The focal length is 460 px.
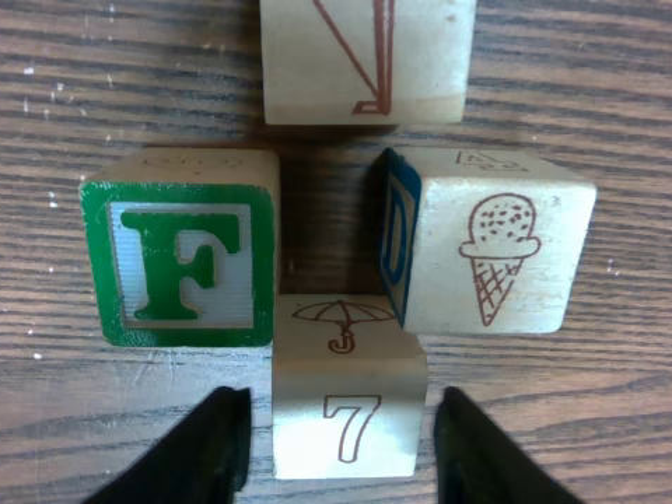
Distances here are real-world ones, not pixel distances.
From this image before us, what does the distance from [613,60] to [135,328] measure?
0.361ft

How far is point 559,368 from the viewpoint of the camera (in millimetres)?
127

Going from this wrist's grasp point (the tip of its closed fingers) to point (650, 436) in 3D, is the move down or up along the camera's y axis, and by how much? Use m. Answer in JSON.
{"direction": "down", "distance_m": 0.022}

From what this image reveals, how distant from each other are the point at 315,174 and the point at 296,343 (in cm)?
3.7

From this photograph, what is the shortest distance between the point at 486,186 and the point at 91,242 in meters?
0.064

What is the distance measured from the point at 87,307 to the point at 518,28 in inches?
4.54

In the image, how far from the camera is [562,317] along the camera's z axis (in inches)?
3.33

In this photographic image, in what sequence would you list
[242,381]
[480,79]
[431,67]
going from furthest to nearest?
[242,381]
[480,79]
[431,67]

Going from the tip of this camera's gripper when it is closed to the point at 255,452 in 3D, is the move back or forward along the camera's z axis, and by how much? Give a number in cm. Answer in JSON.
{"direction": "forward", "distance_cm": 3.5}

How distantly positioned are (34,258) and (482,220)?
98 millimetres

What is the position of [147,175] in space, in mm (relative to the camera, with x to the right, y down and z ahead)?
(-30, -12, 73)

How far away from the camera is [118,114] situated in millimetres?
93

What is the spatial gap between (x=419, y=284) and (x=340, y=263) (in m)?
0.033

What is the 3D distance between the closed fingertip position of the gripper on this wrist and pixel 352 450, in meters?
0.009

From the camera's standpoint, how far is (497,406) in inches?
5.12

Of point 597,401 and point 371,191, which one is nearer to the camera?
point 371,191

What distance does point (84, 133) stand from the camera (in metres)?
0.094

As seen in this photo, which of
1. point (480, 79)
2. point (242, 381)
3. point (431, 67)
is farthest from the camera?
point (242, 381)

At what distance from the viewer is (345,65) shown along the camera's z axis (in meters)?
0.065

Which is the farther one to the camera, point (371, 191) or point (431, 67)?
point (371, 191)

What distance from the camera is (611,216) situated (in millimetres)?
111

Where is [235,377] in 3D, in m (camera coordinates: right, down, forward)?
(-0.027, 0.033, 0.120)

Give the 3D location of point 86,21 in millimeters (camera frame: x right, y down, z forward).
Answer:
(-48, -45, 87)

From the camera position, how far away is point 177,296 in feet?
0.250

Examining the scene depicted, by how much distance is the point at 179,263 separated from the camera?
7.4 cm

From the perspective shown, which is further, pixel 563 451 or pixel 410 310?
pixel 563 451

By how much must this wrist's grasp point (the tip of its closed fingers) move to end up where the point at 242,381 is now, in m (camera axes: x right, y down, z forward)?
(-0.022, 0.000, 0.025)
